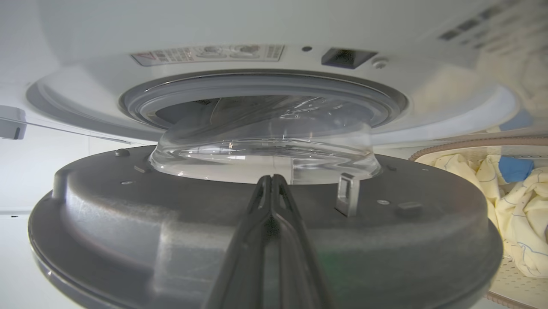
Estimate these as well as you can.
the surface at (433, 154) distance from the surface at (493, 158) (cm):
9
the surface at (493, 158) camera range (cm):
34
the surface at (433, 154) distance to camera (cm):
40
